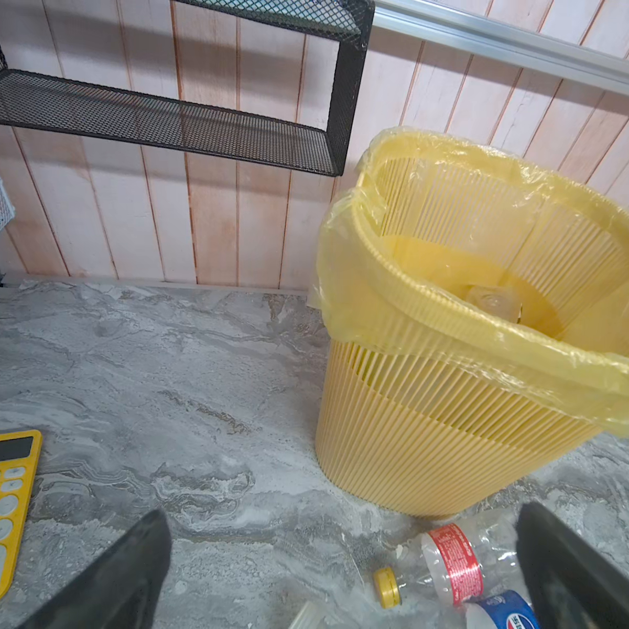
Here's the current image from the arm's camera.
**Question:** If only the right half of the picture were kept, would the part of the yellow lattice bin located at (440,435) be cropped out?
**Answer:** no

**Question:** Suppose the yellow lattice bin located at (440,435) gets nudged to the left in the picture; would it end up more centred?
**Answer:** yes

